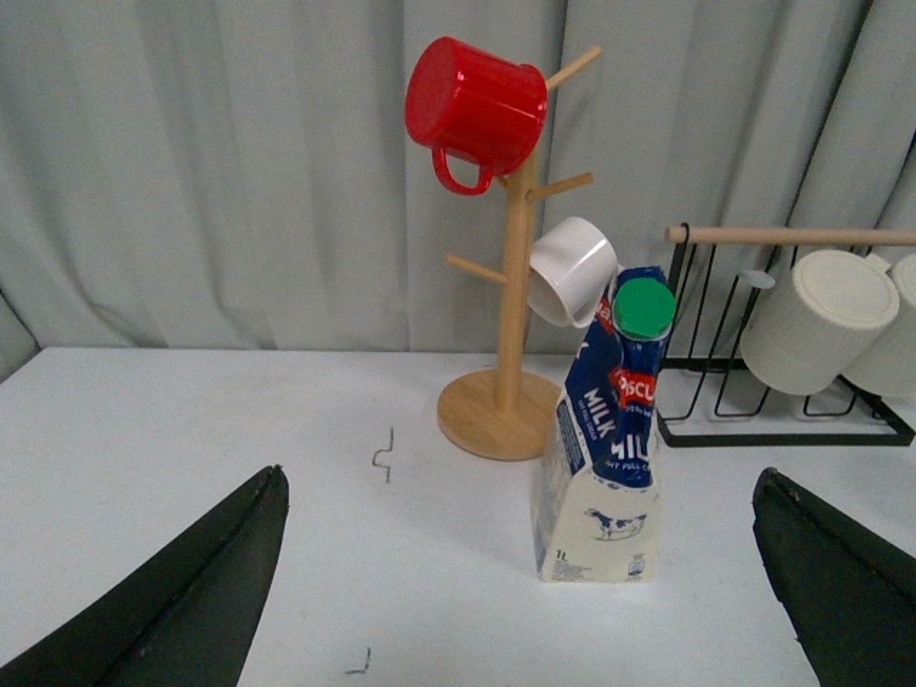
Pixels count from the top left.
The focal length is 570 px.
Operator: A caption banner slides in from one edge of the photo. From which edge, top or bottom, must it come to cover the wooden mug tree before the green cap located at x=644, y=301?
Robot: Bottom.
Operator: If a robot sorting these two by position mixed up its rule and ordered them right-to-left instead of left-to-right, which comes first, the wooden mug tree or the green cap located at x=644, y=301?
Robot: The green cap.
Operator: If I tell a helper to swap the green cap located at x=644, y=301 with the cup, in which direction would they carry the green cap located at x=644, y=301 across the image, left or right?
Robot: Left.
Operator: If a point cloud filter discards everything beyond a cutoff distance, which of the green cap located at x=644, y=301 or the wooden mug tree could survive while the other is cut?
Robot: The green cap.
